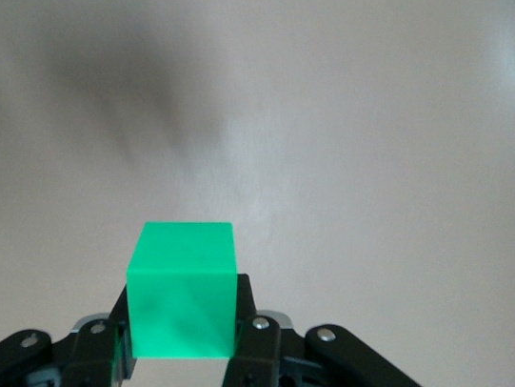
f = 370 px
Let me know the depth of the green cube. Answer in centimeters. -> 11.2 centimeters.
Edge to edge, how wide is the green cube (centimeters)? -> 3.4 centimeters.
